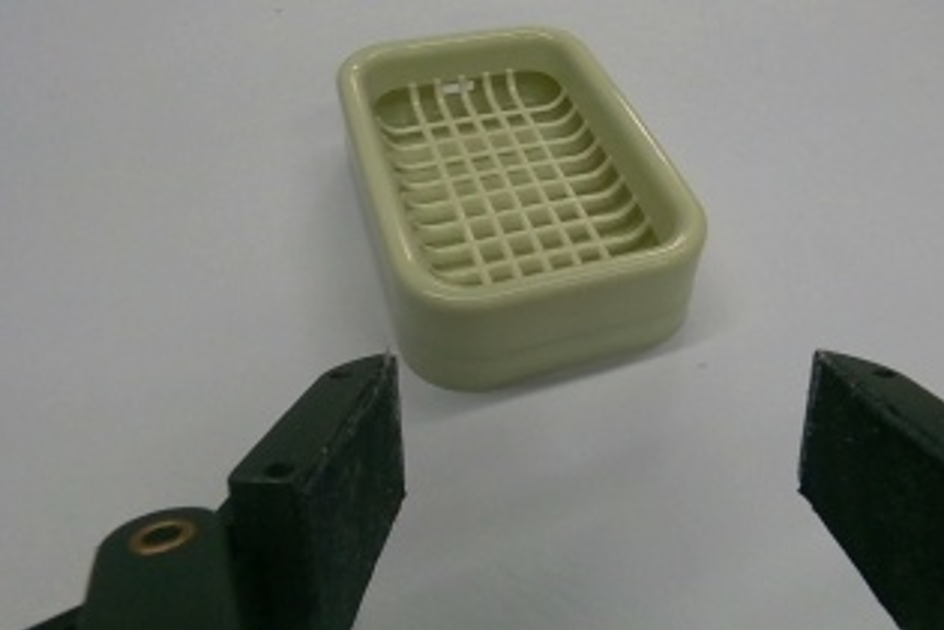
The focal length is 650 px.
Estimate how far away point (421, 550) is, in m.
0.149
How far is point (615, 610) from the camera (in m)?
0.143
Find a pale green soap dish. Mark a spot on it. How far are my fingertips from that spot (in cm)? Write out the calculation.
Where the fingertips would meet: at (592, 403), depth ≈ 11.4 cm
Pale green soap dish: at (537, 217), depth ≈ 19.7 cm
Forward = object depth - fingertip depth = 19.7 - 11.4 = 8.3 cm
Right of the fingertips ≈ -0.9 cm
Down from the fingertips ≈ -5.1 cm
Total distance = √(forward² + right² + down²) = √(8.3² + (-0.9)² + (-5.1)²) = 9.8 cm
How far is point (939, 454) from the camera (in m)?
0.072
